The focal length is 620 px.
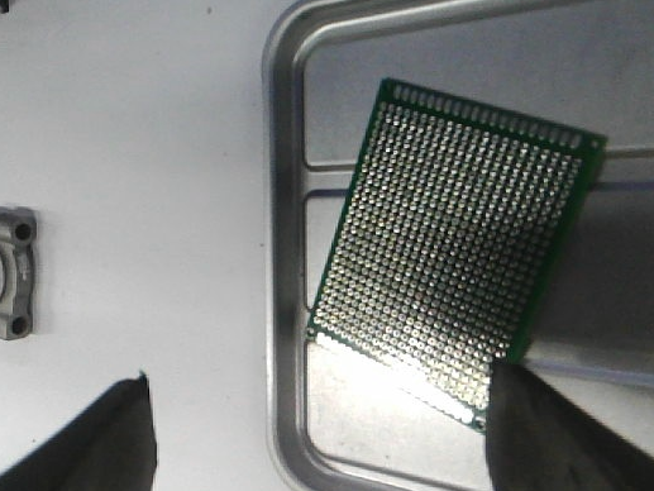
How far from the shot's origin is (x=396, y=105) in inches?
6.87

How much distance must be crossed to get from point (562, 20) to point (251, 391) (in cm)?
14.5

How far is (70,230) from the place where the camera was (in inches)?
10.12

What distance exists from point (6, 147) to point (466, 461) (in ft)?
0.769

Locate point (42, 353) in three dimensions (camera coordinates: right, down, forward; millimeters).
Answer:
(-125, 48, 272)

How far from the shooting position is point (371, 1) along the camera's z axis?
17.4cm

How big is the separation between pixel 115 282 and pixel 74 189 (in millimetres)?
45

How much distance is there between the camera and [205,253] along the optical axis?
8.59 inches

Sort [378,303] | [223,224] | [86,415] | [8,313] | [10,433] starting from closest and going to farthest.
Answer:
[86,415]
[378,303]
[223,224]
[8,313]
[10,433]

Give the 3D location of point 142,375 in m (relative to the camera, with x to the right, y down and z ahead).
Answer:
(-0.071, 0.050, 0.239)

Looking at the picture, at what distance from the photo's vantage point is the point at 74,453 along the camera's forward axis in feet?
0.282

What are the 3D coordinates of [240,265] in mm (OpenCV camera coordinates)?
(-29, 7, 210)

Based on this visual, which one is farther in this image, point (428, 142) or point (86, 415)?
point (428, 142)

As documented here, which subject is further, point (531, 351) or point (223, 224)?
point (223, 224)

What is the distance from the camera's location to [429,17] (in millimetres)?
169

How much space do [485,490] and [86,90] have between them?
0.669 ft

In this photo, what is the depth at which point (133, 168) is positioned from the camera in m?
0.235

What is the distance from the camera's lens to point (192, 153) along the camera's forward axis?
0.717 feet

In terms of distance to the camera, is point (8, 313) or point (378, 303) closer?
point (378, 303)

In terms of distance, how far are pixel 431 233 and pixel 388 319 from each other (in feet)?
0.093

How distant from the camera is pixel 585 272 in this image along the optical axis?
15.2 cm

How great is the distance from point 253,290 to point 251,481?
66 millimetres

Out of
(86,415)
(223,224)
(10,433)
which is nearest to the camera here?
(86,415)
